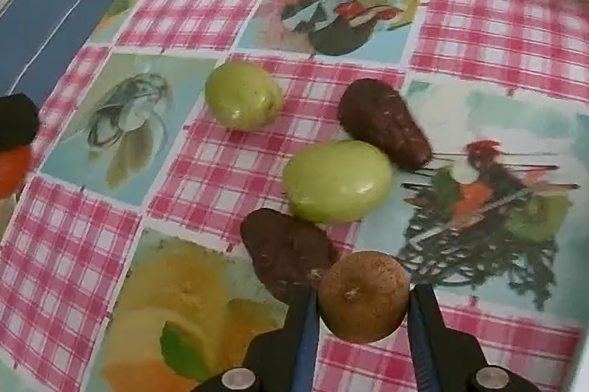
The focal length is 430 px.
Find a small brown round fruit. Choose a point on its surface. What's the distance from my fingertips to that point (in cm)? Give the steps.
Where the fingertips would meet: at (362, 305), depth ~ 12.9 cm
Small brown round fruit: at (362, 292), depth ~ 11.1 cm
Forward = object depth - fingertip depth = 11.1 - 12.9 = -1.8 cm
Right of the fingertips ~ 0.0 cm
Down from the fingertips ~ -0.9 cm
Distance = sqrt(forward**2 + right**2 + down**2) = sqrt((-1.8)**2 + 0.0**2 + (-0.9)**2) = 2.0 cm
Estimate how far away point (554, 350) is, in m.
0.173
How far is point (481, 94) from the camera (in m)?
0.235
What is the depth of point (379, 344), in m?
0.186
